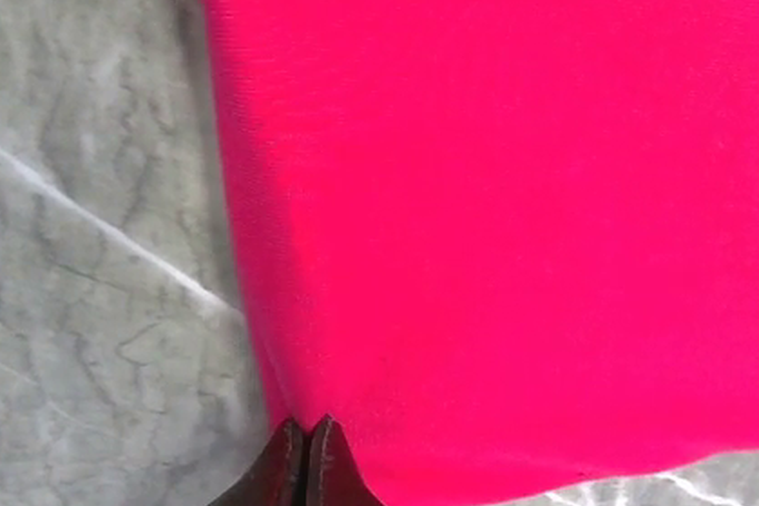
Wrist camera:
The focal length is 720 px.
(1) is the pink cloth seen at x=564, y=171 more right than the gripper fingers
(Y/N)
Solution: Y
(2) Tool tip moves 0.1m along its heading. Still short of the pink cloth afterwards? (Y/N)
Solution: N
